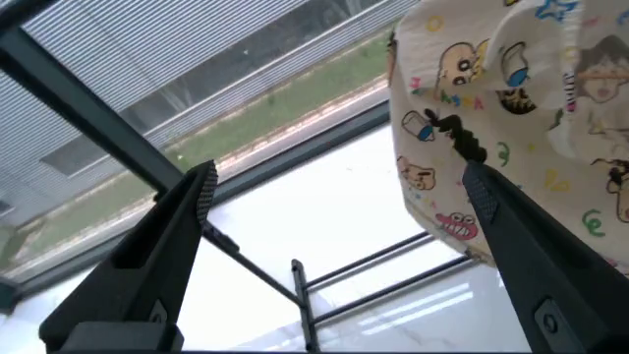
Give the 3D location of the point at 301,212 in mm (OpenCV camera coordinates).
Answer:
(-38, 140, 1314)

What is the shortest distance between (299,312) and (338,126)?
2.521 ft

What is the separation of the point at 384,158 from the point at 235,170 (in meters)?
0.669

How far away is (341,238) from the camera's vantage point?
1.194 meters

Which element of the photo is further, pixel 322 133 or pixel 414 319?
pixel 322 133

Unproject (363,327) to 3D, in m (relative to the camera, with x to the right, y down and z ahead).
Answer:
(0.168, 0.478, 1.030)

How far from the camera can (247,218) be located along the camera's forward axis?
1.399 metres

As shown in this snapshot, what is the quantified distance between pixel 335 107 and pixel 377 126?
0.652ft

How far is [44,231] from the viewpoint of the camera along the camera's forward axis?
1510mm

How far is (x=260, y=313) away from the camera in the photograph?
116.1cm

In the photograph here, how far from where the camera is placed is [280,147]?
1435 millimetres

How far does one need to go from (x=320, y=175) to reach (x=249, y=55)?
54.6 cm

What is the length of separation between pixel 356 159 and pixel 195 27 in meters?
0.762

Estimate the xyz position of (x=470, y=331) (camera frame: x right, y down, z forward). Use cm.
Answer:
(46.6, 44.7, 93.4)

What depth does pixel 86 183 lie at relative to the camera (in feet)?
4.483

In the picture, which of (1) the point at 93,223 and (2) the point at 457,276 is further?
(1) the point at 93,223

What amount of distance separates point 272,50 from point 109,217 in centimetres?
110.7

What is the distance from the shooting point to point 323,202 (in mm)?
1298

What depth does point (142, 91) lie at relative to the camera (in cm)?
115.8

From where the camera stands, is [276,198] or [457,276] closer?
[457,276]

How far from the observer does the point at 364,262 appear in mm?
1114
